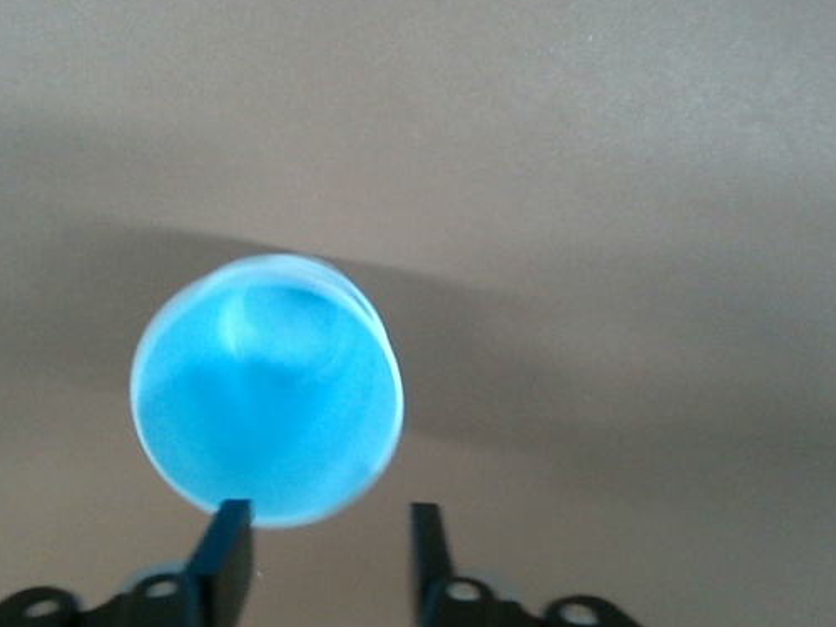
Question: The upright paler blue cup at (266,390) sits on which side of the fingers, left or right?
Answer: I'd say left.

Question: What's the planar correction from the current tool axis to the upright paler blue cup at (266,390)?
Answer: The gripper should go 1.3 inches to the left and 0.8 inches up.

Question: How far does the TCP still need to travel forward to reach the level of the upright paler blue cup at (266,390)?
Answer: Looks like 4.5 inches.

